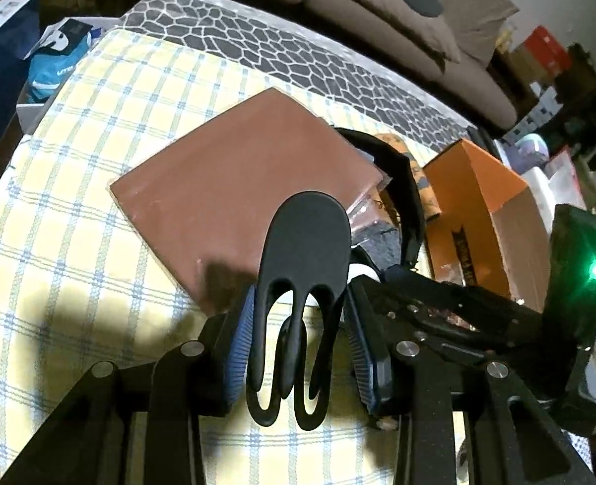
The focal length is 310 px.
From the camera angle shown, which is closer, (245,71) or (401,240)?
(401,240)

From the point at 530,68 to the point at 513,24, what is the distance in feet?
1.169

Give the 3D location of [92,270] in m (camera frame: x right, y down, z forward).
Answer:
(-0.136, 0.022, 0.170)

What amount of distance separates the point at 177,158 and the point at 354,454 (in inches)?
10.69

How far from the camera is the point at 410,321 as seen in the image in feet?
0.505

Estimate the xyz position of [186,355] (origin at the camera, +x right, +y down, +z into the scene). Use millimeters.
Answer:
(-30, 32, 77)

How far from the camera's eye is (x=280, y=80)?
1.114 ft

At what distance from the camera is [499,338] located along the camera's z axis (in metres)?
0.135

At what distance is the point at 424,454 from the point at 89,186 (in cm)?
24.2

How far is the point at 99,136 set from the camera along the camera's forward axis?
204 millimetres

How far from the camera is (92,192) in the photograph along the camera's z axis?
18.7 cm

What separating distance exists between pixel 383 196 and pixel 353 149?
8.0 cm

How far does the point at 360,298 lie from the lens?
0.345 feet

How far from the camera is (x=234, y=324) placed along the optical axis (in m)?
0.092

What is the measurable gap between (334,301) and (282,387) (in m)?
0.040

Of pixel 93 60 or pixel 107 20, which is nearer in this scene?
pixel 93 60

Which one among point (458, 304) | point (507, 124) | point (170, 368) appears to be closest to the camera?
point (170, 368)

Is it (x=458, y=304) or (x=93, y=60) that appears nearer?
(x=458, y=304)

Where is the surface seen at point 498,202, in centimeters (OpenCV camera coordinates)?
(35.1, -6.2, 44.9)

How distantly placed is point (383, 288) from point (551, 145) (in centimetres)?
262.6

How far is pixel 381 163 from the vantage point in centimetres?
28.6

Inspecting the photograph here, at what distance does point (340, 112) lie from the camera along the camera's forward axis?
0.367m

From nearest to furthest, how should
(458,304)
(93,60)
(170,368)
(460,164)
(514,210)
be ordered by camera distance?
(170,368) → (458,304) → (93,60) → (460,164) → (514,210)
